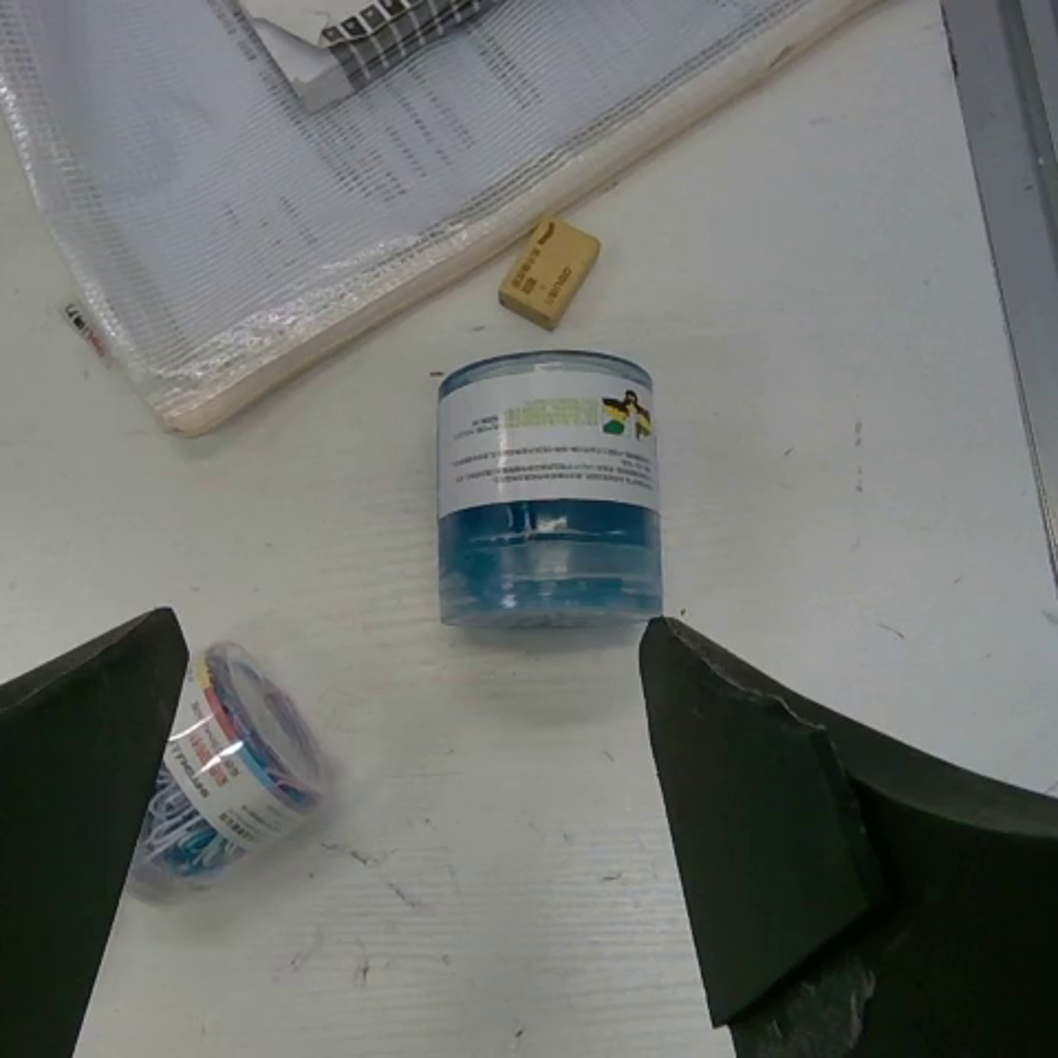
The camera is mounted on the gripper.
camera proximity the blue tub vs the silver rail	blue tub
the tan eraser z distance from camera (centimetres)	29.0
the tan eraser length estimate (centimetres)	3.4
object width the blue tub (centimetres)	6.0
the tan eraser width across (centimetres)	2.3
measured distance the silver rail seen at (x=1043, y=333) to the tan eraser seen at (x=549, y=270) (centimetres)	16.7
